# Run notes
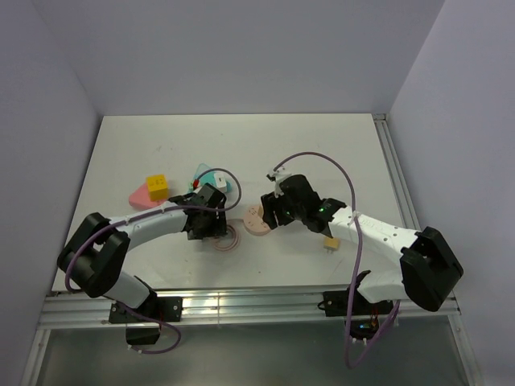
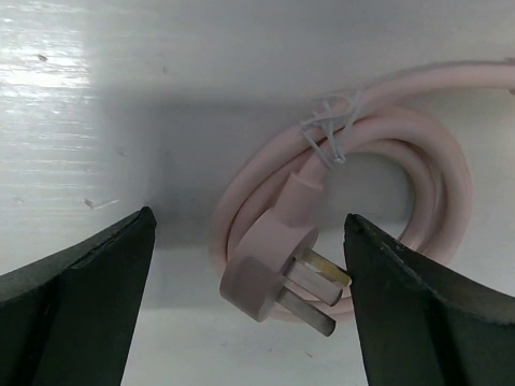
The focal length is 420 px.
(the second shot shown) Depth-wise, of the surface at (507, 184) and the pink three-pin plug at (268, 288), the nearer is the pink three-pin plug at (268, 288).
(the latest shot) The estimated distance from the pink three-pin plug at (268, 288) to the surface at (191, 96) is 0.063m.
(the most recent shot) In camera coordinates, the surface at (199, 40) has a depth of 0.121m.
